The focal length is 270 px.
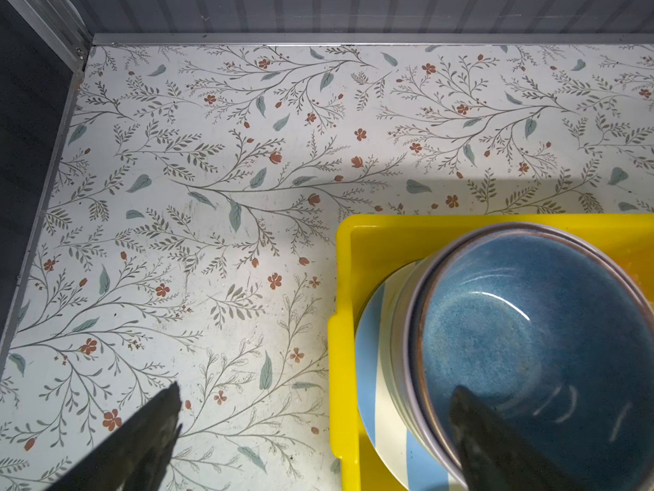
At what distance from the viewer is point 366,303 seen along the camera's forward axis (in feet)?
0.880

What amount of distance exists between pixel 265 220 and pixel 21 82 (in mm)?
378

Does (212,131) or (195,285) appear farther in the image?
(212,131)

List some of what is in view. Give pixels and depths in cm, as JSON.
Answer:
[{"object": "lilac bowl", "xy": [407, 340], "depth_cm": 15.9}, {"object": "dark blue bowl", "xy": [534, 340], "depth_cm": 21.4}]

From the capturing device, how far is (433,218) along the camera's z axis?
0.236 metres

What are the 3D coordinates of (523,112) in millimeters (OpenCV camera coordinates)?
(267, -169, 393)

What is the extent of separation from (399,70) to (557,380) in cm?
38.4

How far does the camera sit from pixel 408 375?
155mm

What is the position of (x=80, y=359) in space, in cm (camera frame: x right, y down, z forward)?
(-26.3, 11.3, 27.9)

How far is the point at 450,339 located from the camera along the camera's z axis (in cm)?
21.3

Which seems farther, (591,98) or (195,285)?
(591,98)

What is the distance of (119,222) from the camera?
321mm

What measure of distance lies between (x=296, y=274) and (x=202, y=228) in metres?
0.126

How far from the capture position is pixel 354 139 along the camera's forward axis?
368 mm

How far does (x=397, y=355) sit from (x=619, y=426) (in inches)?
5.12

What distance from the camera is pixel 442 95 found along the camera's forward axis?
0.394 metres

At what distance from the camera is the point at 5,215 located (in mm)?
323

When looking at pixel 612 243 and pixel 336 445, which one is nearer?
pixel 336 445
